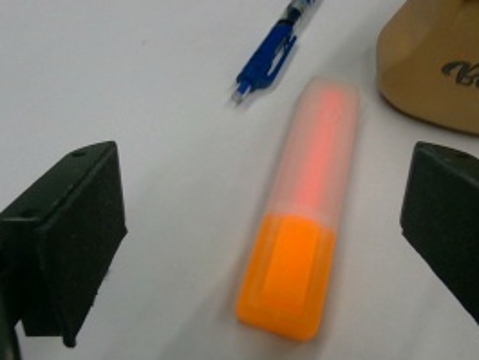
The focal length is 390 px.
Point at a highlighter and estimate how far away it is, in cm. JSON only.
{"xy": [281, 297], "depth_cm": 12.1}
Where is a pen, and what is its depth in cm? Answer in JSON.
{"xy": [259, 71], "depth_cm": 19.3}
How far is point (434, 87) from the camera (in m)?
0.165
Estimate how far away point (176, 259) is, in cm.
14.0
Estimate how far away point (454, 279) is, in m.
0.088
